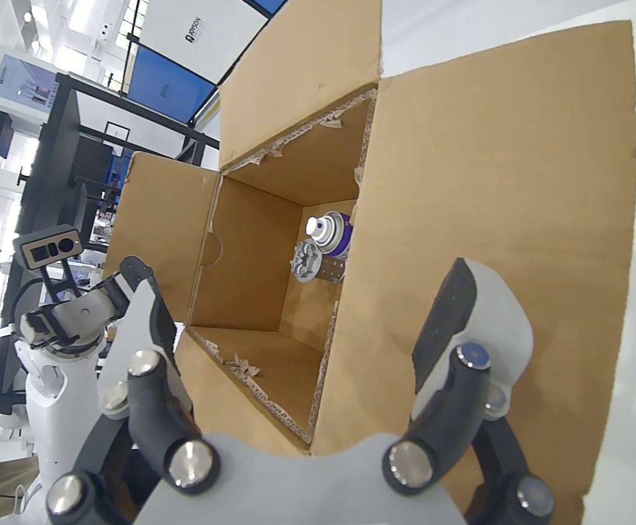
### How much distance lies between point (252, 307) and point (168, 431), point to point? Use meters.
0.418 m

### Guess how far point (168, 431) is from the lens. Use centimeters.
6.6 cm

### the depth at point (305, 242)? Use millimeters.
385 mm

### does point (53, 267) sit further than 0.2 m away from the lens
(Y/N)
Y

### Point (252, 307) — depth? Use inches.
18.7 in

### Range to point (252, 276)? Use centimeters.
47.1 cm

